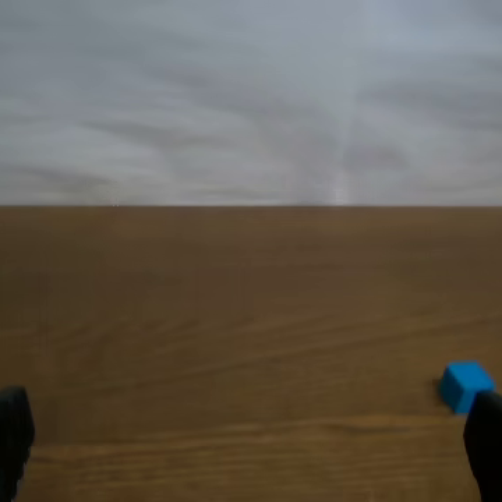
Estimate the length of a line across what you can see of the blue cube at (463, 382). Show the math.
Physical span ≈ 3.9 cm
Edge pixels: (444, 401), (481, 367)
Apparent span = √((481 - 444)² + (401 - 367)²) = 50 px
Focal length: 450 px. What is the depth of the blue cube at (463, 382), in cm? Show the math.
Distance from the camera = focal length × physical span / apparent span = 450 × 3.9 / 50 = 35.1 cm
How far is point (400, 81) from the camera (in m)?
0.605
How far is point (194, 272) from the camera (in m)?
0.494
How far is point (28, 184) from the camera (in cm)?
59.6
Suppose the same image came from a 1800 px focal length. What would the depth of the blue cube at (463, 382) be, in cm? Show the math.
Distance from the camera = focal length × physical span / apparent span = 1800 × 3.9 / 50 = 140.4 cm
